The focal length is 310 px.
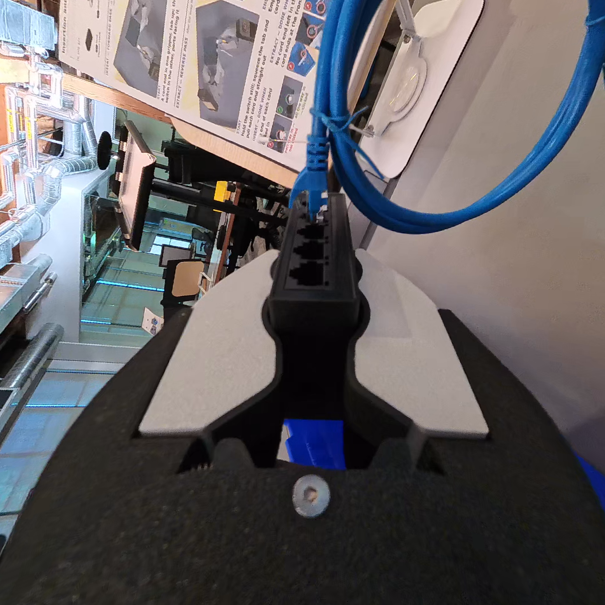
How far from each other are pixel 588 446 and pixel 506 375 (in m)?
0.21

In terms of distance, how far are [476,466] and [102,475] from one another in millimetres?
66

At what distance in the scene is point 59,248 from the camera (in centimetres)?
493.7

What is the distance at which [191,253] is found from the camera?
3.38 meters

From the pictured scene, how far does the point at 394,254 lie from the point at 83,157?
5.86 m

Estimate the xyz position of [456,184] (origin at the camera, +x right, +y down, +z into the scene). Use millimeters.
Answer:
(172, -133, 330)

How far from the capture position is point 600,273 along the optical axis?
0.20 m

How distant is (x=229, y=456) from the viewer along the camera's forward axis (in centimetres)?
6.0

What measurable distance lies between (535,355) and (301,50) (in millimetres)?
380

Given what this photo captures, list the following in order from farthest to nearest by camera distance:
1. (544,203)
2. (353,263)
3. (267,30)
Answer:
(267,30) → (544,203) → (353,263)

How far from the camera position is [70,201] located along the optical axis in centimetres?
458.1

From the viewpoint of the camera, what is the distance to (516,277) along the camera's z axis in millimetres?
258

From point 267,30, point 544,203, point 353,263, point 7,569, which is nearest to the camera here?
point 7,569

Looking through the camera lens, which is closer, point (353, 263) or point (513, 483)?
point (513, 483)

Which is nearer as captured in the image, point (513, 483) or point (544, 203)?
point (513, 483)

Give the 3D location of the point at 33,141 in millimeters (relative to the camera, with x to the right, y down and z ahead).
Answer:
(-3341, -2038, 3919)

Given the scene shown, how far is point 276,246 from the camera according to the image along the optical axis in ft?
10.06

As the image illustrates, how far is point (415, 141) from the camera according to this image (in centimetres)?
40.0

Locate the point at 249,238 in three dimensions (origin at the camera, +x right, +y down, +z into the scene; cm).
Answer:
(-50.3, -64.8, 304.1)

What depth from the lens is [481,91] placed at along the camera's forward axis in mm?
311

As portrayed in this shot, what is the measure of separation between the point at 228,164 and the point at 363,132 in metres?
1.41
